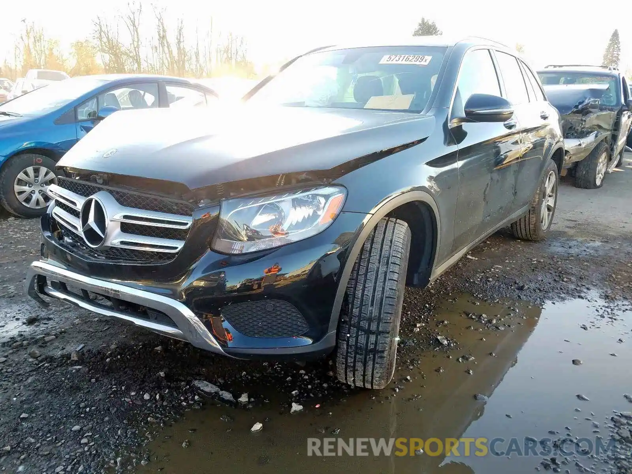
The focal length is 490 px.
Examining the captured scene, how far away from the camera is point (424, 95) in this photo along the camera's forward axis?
273 cm

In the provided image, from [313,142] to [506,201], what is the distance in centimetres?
201

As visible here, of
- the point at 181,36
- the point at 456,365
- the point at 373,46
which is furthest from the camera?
the point at 181,36

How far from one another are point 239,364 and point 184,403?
381 mm

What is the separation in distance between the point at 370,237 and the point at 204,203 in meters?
0.73

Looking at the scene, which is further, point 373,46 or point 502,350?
point 373,46

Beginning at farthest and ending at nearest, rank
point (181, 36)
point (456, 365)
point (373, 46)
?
1. point (181, 36)
2. point (373, 46)
3. point (456, 365)

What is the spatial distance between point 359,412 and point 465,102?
5.81ft

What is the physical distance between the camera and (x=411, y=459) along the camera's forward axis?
192 cm

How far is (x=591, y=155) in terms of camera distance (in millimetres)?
7531

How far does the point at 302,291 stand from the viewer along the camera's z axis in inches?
72.6

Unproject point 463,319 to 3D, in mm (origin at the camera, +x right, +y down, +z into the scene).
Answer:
(937, 527, 3096)

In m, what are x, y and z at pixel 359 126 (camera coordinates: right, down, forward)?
(0.21, -0.52, 2.29)

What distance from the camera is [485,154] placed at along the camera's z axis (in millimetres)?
2932

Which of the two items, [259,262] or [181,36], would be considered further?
[181,36]

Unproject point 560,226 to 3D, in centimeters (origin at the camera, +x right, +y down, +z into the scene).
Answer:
(272, -11, 541)

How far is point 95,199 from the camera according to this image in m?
2.02

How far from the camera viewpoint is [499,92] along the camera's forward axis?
11.3ft

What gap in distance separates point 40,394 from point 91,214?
88 centimetres

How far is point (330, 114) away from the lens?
2623 mm

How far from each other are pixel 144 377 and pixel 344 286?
1.14m

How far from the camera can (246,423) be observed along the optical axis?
2.07 meters

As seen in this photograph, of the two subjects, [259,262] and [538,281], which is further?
[538,281]
